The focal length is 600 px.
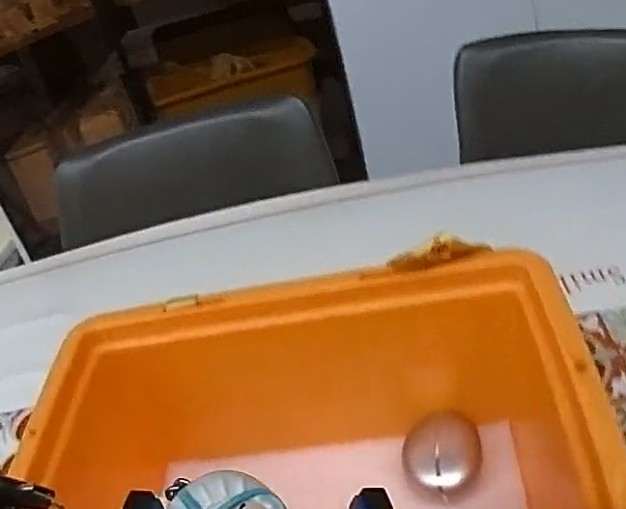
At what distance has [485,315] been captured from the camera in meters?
0.34

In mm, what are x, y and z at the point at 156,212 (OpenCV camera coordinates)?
(-206, -59, 779)

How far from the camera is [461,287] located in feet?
1.10

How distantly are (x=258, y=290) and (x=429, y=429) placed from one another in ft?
0.47

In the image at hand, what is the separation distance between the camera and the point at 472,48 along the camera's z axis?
72.8 centimetres

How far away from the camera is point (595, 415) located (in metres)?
0.23

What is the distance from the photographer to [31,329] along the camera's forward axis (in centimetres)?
64.5

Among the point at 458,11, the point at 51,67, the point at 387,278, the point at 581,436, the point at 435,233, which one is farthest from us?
the point at 51,67

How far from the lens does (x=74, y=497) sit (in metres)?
0.29

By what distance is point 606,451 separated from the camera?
0.21 meters

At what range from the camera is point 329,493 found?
0.38m

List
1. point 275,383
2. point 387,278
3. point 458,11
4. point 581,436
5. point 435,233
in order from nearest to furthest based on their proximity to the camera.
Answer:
point 581,436, point 387,278, point 275,383, point 435,233, point 458,11

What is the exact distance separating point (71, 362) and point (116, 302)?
1.048 ft

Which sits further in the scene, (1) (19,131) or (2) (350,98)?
(1) (19,131)

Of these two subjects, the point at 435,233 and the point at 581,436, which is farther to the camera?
the point at 435,233

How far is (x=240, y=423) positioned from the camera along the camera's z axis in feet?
1.29

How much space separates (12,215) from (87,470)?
1212mm

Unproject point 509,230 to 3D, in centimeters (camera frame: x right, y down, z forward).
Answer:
(20.6, -3.0, 60.3)

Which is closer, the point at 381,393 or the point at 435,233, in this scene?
the point at 381,393

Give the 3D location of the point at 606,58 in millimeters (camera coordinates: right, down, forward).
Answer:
(390, -274, 700)

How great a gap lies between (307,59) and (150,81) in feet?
1.28

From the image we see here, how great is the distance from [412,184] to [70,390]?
501mm

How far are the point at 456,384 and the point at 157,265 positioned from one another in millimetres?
433
